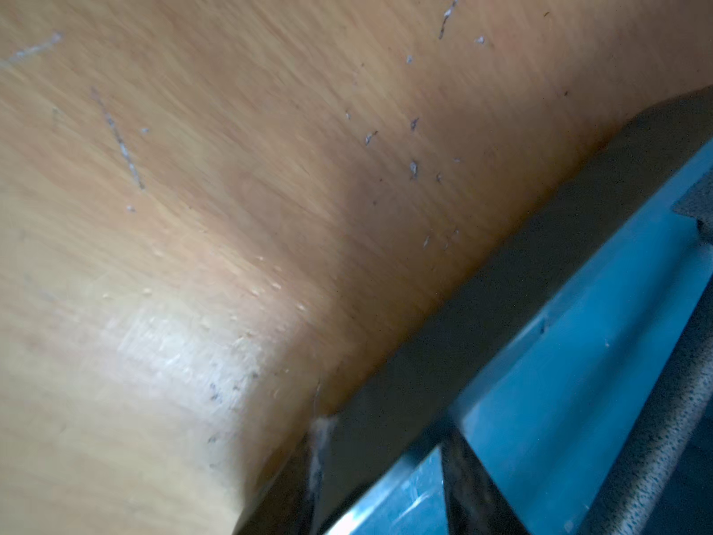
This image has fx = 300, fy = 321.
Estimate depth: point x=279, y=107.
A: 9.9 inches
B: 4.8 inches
B

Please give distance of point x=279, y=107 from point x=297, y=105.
0.3 inches

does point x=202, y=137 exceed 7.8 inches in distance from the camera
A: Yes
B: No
B

